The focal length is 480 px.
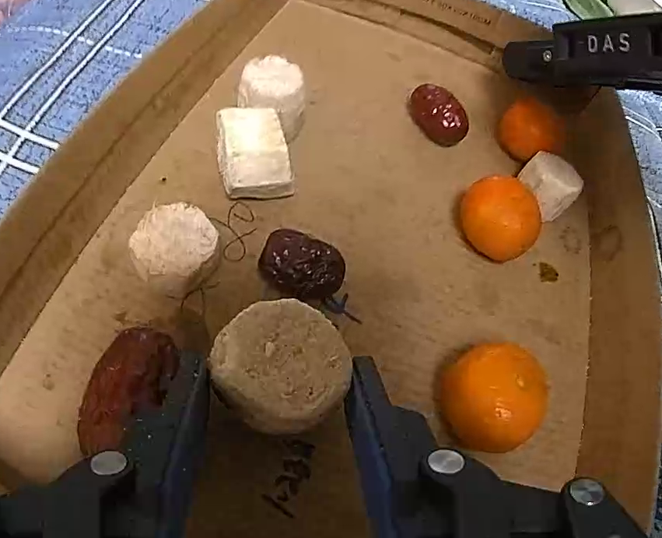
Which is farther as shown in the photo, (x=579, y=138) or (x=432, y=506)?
(x=579, y=138)

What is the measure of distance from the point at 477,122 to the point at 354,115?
0.219 ft

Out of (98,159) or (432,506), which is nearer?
(432,506)

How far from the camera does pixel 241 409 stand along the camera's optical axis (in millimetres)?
104

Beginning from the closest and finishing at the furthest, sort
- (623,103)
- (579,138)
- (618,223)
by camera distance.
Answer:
(618,223), (579,138), (623,103)

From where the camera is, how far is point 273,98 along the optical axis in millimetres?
163

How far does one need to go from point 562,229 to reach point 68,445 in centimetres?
21.3

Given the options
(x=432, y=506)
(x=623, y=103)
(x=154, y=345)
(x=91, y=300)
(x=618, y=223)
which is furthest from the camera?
(x=623, y=103)

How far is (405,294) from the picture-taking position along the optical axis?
16.5 centimetres

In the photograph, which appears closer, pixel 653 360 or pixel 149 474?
pixel 149 474

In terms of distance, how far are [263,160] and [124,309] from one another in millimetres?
66

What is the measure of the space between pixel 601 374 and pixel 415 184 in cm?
10.8

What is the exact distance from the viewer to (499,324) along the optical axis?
0.168 meters

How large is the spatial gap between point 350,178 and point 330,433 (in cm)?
9.9

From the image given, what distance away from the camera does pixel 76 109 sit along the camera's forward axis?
179 millimetres

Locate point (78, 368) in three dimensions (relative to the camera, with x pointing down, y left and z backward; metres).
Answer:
(0.031, 0.076, -0.129)

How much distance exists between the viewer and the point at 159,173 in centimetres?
17.2

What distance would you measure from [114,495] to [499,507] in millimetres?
62

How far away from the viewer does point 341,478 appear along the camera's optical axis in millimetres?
129

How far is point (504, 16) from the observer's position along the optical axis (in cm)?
23.2

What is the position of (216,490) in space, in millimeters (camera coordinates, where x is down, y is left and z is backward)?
(62, 30, -120)

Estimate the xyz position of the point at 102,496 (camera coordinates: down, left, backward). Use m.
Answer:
(0.037, 0.035, -0.063)

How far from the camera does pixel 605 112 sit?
0.744ft
